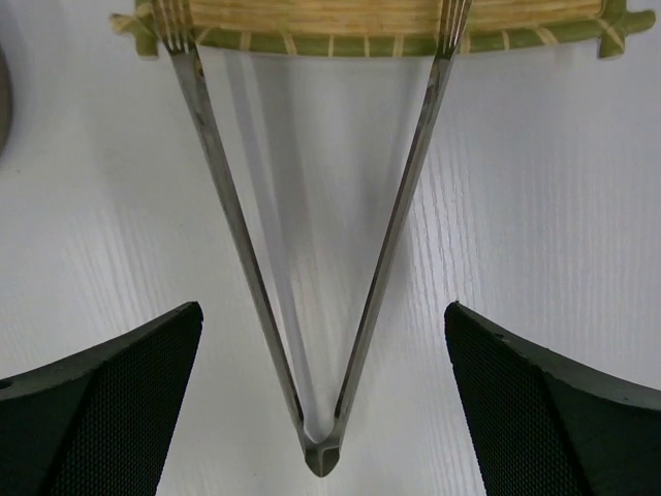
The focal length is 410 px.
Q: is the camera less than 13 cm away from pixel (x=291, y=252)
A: No
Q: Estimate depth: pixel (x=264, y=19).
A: Approximately 18.2 cm.
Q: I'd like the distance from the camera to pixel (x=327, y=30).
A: 18.4 cm, roughly.
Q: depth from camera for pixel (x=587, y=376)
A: Depth: 8.3 cm.
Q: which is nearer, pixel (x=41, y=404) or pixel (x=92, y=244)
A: Pretty sure it's pixel (x=41, y=404).
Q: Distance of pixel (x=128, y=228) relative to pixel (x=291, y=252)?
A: The distance is about 8.9 cm.
